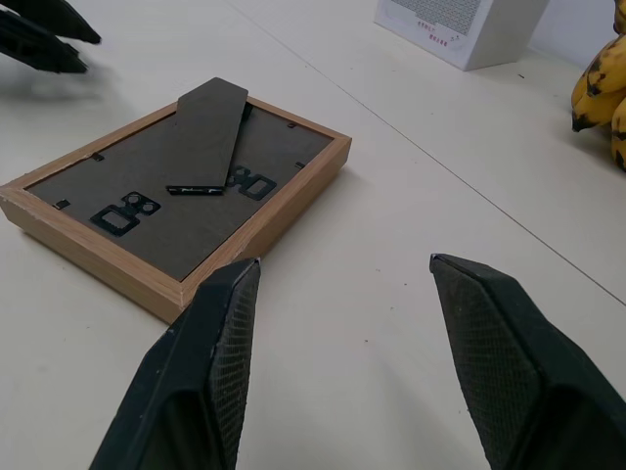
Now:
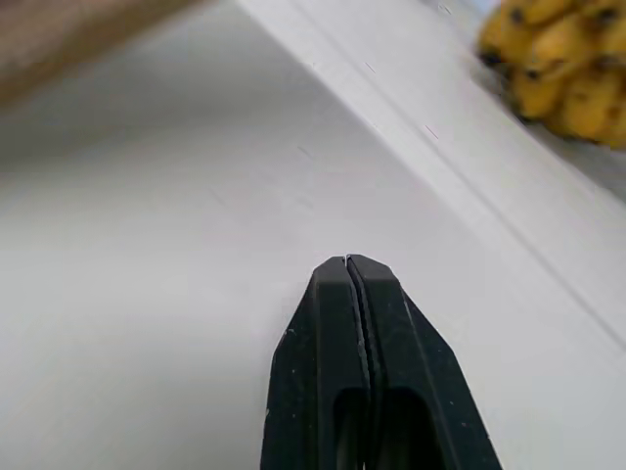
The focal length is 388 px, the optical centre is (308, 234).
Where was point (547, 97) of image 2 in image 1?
out of view
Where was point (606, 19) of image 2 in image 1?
out of view
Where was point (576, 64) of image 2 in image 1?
out of view
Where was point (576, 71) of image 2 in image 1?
out of view
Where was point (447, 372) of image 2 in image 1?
on the gripper
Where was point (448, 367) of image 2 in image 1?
on the gripper
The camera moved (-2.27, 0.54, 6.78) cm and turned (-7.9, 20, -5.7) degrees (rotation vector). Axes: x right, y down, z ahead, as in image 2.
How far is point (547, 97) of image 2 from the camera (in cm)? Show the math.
In image 1: out of view, so can't triangulate
Depth ≈ 28.2 cm
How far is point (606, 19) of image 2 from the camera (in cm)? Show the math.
In image 1: out of view, so can't triangulate
Depth ≈ 23.7 cm
